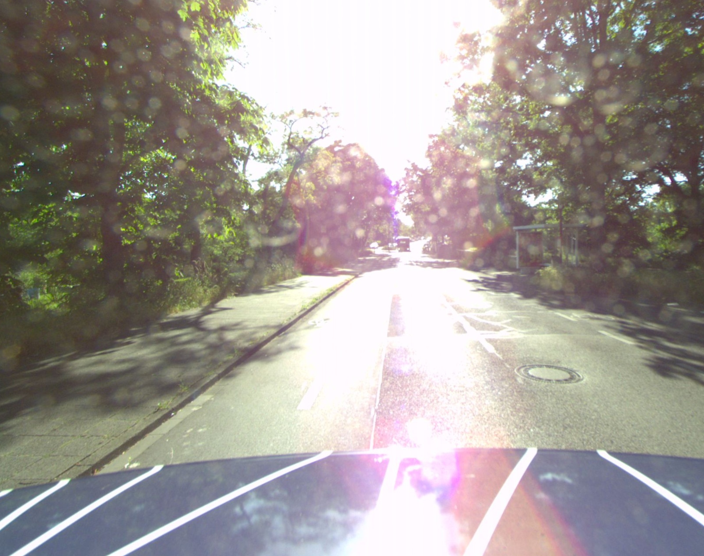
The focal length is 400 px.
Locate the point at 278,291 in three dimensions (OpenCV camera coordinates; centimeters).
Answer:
(-245, 46, 1438)

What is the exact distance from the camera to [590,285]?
11473 millimetres

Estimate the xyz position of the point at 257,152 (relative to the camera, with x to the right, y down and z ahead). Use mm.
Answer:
(-2198, -3040, 9727)

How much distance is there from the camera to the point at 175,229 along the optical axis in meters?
11.8

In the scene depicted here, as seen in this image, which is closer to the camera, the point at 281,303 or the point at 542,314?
the point at 542,314

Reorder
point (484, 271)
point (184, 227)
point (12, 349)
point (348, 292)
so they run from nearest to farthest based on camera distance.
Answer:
1. point (12, 349)
2. point (184, 227)
3. point (348, 292)
4. point (484, 271)

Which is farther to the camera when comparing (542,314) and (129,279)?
(129,279)

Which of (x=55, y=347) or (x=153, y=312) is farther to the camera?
(x=153, y=312)

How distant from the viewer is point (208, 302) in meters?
11.5

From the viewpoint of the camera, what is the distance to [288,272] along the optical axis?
64.6ft

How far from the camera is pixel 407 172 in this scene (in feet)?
154

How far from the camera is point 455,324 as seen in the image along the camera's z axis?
27.0 ft

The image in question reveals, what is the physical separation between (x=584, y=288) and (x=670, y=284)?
223cm

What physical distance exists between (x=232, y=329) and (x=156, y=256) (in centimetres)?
325

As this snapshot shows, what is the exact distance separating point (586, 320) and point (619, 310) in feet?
5.35

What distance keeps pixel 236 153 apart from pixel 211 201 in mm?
1619

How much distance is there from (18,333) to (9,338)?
36 centimetres

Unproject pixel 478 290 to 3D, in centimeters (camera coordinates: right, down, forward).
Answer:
(465, 43, 1398)

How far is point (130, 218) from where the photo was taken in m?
12.2

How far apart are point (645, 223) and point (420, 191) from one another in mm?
25604

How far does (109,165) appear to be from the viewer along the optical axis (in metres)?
9.54

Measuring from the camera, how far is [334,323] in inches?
359

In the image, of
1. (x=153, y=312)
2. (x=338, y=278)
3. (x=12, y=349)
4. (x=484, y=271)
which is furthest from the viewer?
(x=484, y=271)
